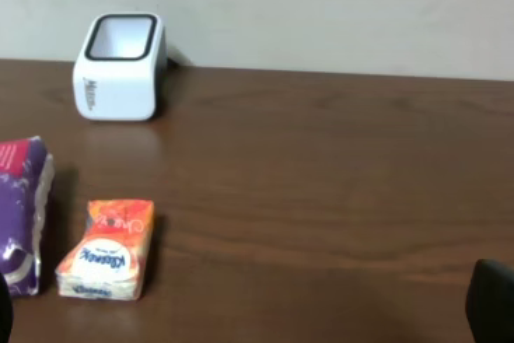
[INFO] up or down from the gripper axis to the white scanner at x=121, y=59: Down
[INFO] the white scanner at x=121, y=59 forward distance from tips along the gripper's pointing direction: 15.3 inches
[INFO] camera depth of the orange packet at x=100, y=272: 11.0 inches
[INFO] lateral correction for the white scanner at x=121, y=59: Left
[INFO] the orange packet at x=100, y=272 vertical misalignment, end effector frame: 4.6 inches down
